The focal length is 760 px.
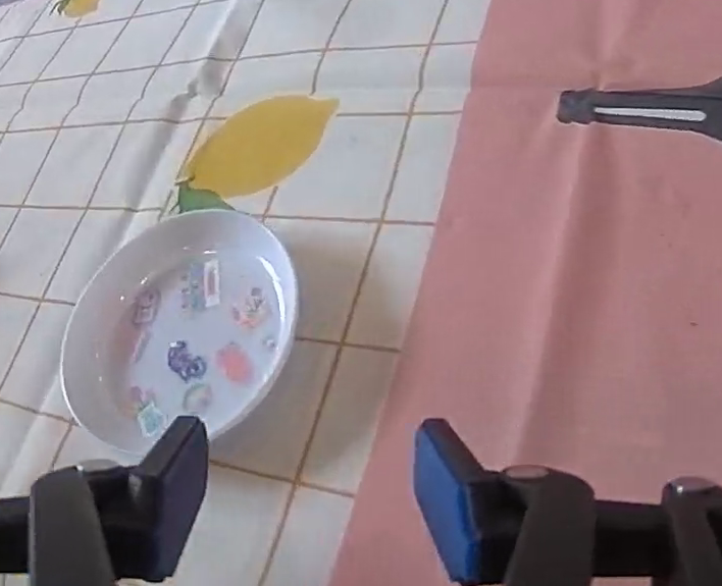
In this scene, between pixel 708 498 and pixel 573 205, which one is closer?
pixel 708 498

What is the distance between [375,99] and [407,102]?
0.55 inches

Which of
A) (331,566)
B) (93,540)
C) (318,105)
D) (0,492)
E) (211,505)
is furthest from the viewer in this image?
(318,105)

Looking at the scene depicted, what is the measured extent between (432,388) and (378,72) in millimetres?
140

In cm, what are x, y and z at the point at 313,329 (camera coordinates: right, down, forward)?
(-1.6, 1.2, 25.4)

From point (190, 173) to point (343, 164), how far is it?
70mm

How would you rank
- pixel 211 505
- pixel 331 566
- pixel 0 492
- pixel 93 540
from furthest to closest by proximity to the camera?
pixel 0 492, pixel 211 505, pixel 331 566, pixel 93 540

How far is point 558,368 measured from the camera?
218 millimetres

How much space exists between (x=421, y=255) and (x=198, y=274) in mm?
85

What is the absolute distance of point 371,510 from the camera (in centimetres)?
21.6

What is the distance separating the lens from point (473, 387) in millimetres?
224

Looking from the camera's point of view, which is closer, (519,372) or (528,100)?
(519,372)

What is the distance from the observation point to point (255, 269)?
27.2 centimetres

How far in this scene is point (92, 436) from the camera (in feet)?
0.859

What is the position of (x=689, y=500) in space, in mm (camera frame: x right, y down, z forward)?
(40, 26, 85)

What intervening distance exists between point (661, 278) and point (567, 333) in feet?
0.111

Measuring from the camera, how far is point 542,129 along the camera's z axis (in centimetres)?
26.1

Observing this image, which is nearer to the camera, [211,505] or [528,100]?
[211,505]

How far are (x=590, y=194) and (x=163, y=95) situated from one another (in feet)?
0.682

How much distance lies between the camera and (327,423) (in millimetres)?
236

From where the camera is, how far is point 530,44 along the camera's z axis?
11.16 inches

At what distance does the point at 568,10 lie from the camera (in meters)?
0.285

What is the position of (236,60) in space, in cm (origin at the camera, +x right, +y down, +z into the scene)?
(-5.7, -10.8, 34.0)
